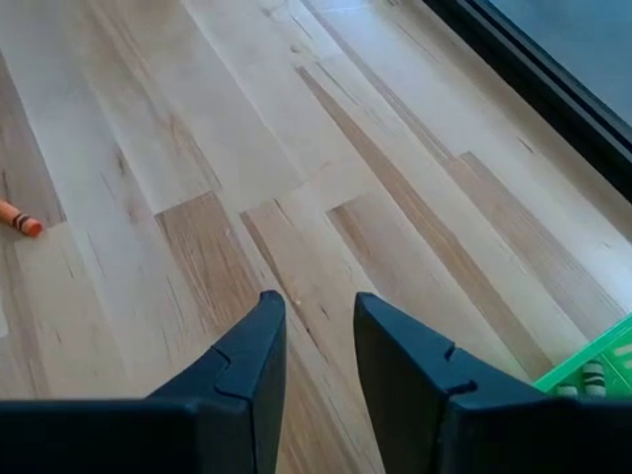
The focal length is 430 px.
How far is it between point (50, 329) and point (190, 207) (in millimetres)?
97

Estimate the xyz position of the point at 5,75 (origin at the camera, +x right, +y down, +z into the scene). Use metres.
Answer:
(-0.209, -0.109, 0.272)

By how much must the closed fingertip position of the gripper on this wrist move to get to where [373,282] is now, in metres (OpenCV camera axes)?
(0.029, 0.007, 0.132)

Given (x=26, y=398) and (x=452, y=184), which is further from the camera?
(x=452, y=184)

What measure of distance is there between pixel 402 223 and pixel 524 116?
138 mm

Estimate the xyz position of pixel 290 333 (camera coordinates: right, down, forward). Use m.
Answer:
(-0.014, 0.050, 0.222)

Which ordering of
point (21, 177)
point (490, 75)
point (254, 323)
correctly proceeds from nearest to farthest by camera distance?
point (254, 323) < point (21, 177) < point (490, 75)

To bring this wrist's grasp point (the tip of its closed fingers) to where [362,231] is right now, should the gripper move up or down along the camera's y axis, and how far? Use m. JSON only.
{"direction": "up", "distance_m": 0.022}

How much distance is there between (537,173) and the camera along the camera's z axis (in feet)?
0.968

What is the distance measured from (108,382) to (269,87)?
0.212 meters

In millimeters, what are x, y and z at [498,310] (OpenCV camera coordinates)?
(101, 41, 245)

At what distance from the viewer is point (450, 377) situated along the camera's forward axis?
66 mm

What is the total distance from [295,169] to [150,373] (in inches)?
5.70

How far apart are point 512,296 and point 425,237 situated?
2.28 inches

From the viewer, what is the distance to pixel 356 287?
23.9 centimetres

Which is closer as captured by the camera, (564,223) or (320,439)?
(320,439)

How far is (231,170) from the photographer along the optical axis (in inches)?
10.33

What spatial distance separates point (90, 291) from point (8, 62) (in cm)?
18.6

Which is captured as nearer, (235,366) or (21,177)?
(235,366)

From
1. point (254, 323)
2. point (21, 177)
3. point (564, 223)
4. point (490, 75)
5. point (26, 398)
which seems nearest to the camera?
point (254, 323)

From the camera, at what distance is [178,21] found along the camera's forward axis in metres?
0.317

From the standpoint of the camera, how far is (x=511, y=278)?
0.837ft

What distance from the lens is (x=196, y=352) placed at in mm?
210

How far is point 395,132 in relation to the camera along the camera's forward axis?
0.968ft

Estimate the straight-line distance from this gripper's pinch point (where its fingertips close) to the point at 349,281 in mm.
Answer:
132

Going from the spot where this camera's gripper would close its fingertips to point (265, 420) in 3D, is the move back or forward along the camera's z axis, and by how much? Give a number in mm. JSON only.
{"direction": "back", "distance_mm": 43}

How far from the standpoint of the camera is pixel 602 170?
300 millimetres
